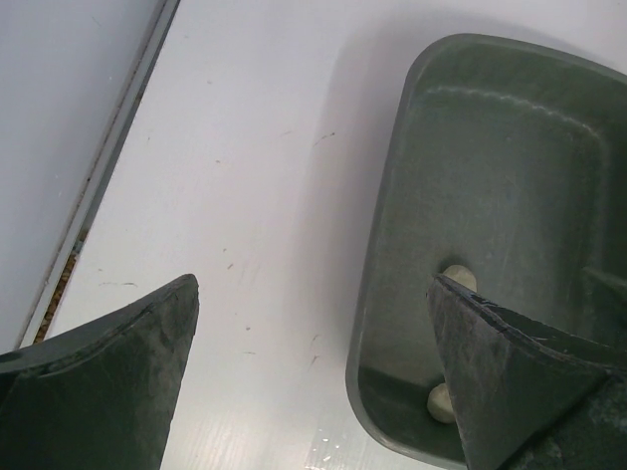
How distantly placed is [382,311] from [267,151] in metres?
0.183

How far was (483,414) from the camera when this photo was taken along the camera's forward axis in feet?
0.326

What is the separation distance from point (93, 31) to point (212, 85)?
0.102m

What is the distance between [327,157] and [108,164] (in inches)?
8.04

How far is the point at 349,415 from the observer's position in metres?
0.349

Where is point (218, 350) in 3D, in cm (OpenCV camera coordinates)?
(-8.5, 10.2, 34.4)

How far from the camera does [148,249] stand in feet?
1.139

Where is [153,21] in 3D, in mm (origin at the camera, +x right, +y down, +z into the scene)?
(-156, -209, 377)

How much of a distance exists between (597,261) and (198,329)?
389 millimetres

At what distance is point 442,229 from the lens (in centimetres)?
37.0

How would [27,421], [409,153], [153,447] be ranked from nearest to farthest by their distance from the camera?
[27,421], [153,447], [409,153]

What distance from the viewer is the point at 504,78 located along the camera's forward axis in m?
0.363

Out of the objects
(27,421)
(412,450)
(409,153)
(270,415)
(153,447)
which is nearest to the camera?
(27,421)

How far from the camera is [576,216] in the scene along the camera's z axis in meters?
0.384

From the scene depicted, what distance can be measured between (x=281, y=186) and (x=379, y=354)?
0.180 meters

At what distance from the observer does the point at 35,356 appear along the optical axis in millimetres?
76

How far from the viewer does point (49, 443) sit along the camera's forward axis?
0.227ft

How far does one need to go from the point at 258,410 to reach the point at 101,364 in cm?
28.9

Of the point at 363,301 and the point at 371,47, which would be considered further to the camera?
the point at 371,47

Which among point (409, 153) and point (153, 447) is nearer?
point (153, 447)

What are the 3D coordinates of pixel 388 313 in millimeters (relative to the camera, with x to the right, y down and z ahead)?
(70, 72, 358)

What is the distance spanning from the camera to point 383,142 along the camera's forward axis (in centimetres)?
37.5

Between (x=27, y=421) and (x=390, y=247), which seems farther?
(x=390, y=247)
